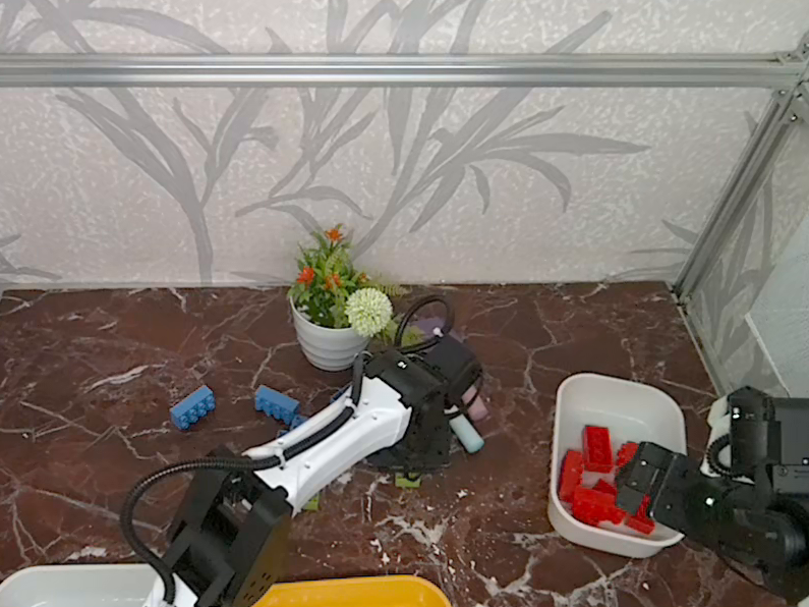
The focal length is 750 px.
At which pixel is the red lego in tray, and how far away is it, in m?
(596, 453), 1.004 m
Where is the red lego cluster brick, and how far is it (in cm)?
(573, 461), 103.5 cm
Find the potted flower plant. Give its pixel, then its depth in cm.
(333, 301), 102.0 cm
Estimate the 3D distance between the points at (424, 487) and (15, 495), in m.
0.54
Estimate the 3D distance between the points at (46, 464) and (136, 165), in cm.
44.5
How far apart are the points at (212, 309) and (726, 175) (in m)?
0.80
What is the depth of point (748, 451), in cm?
57.6
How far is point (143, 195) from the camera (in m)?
1.13
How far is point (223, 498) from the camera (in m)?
0.69
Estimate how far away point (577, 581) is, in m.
0.92
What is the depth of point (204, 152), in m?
1.08
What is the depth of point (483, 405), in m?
1.07
